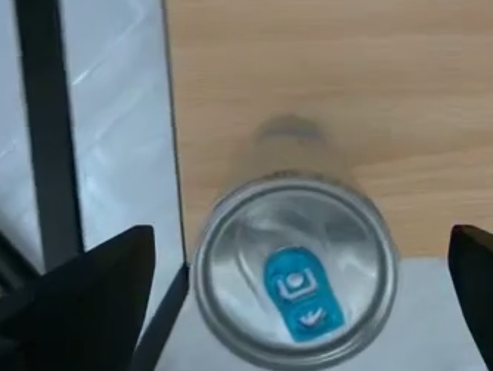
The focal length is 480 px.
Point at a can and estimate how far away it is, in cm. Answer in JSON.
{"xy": [297, 253], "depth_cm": 11.1}
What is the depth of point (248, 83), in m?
0.236
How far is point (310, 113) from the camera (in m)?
0.237
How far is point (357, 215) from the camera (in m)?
0.111
